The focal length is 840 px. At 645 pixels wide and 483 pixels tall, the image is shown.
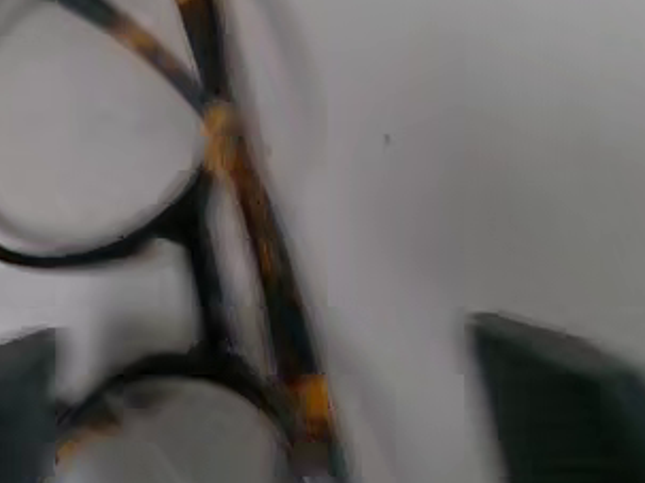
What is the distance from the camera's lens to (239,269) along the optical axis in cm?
12.5

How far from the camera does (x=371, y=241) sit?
13.0 cm

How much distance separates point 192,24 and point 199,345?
0.05m

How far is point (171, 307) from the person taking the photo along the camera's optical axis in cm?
12.2

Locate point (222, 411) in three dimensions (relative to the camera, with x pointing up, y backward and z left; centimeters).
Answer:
(-2.4, -11.9, 1.4)

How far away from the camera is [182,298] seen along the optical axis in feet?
0.40

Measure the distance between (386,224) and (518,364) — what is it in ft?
0.14

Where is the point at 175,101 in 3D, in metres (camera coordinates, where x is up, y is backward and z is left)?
(0.022, -0.132, 0.023)

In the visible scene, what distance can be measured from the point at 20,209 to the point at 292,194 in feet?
0.14

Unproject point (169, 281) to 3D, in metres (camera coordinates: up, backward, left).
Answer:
(-0.006, -0.123, 0.023)

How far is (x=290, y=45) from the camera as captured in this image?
13.8cm

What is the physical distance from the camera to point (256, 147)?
132 millimetres

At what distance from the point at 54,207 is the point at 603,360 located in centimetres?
7.9

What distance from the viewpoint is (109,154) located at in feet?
0.42

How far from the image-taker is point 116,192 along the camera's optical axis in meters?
0.13

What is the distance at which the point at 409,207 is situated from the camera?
13.3 cm

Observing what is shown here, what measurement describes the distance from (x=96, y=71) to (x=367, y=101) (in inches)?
1.71
